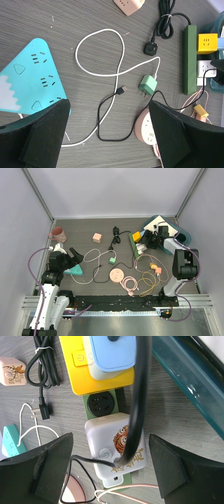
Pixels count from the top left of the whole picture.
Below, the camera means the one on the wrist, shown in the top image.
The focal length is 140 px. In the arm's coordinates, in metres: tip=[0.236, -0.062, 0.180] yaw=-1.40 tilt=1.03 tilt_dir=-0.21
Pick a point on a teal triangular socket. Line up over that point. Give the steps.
Teal triangular socket: pixel (31, 80)
Going straight down, the gripper lands at: (68, 96)
Gap right in the picture: about -0.069 m
Gap up in the picture: about 0.028 m
Picture right, in the arm's axes = (cos(yaw), sin(yaw)) = (cos(-1.40), sin(-1.40)) = (0.170, -0.985)
Picture up, in the arm's axes = (-sin(yaw), cos(yaw)) = (0.985, 0.170)
Move = gap right * picture right + gap up * picture up = -0.069 * (0.170, -0.985) + 0.028 * (0.985, 0.170) = (0.016, 0.073) m
Goal = tip + move = (0.236, -0.062) + (0.016, 0.073) = (0.252, 0.011) m
Distance to move = sqrt(0.016^2 + 0.073^2) = 0.075 m
Lined up before moving (within 0.02 m)? 0.075 >= 0.02, so no
